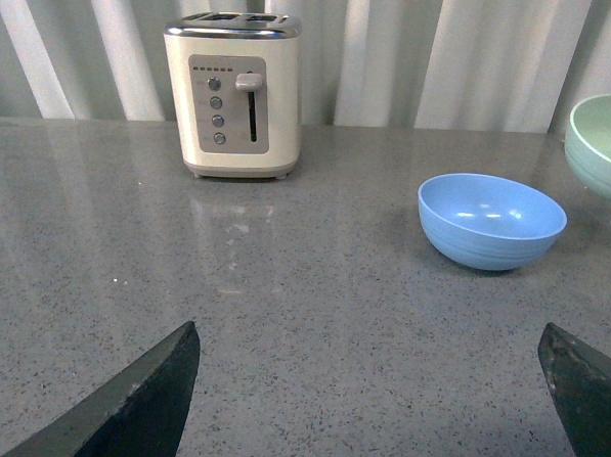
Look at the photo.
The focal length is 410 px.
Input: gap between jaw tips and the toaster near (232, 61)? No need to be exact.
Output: The toaster near (232, 61) is 17 inches away.
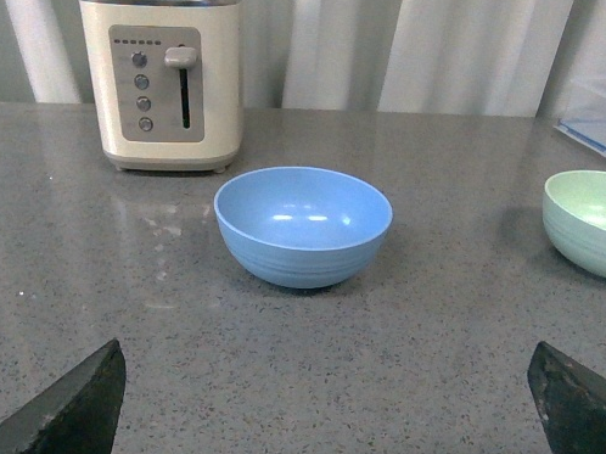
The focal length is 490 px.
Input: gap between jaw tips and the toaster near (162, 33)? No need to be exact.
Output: The toaster near (162, 33) is 17 inches away.
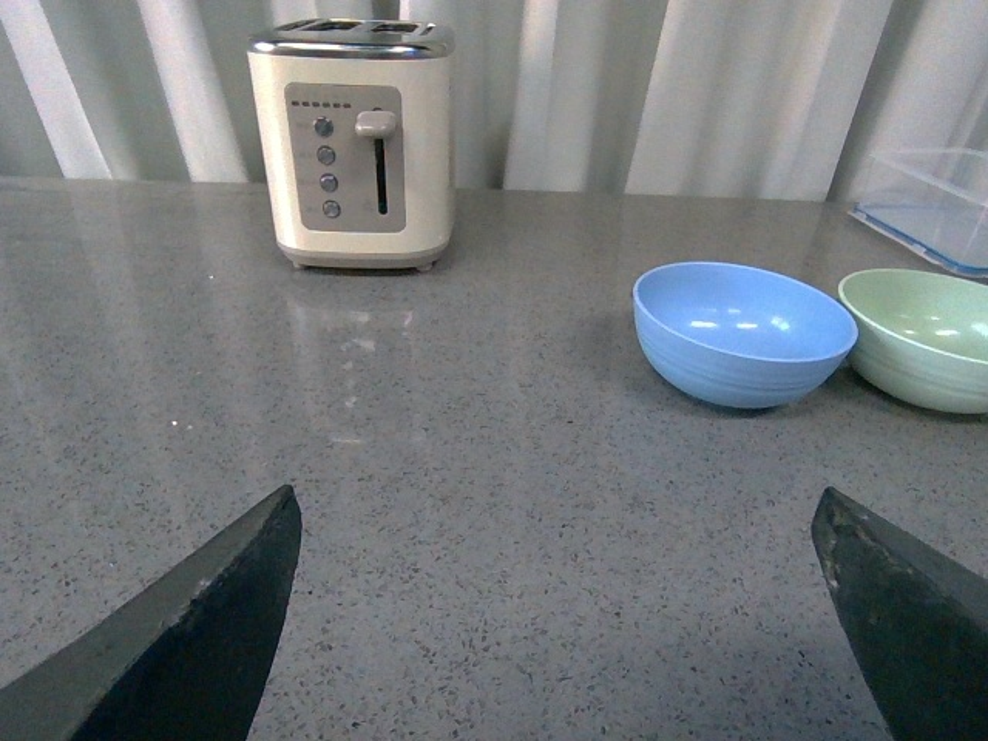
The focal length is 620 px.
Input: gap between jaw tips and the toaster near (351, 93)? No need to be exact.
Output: The toaster near (351, 93) is 17 inches away.
